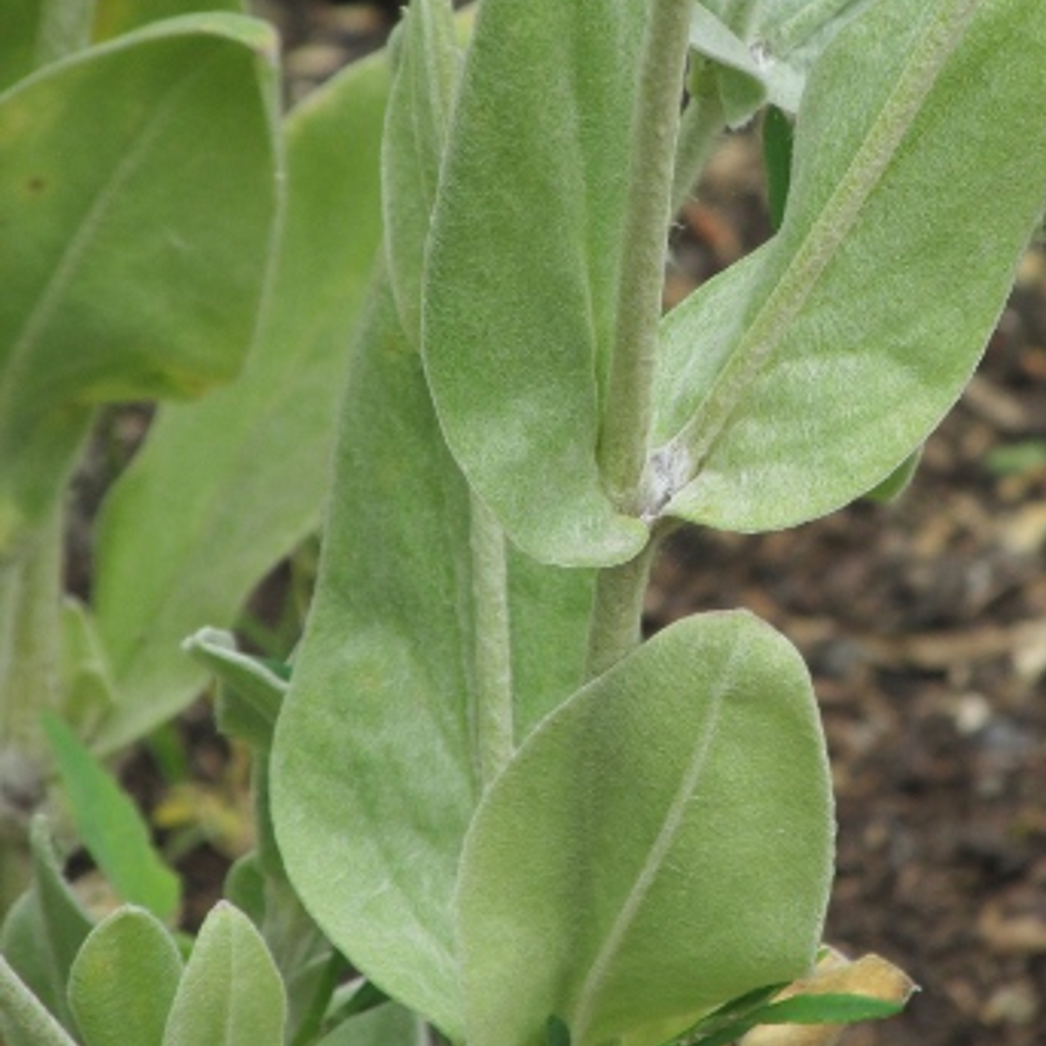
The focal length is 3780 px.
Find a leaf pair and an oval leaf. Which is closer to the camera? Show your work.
Leaf pair: pixel (187, 1035), depth ≈ 38.2 cm
Oval leaf: pixel (401, 684), depth ≈ 42.7 cm
Comparison: 38.2 < 42.7
Closer: leaf pair
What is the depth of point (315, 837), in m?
0.420
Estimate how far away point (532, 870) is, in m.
0.392
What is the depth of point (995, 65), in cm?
38.3
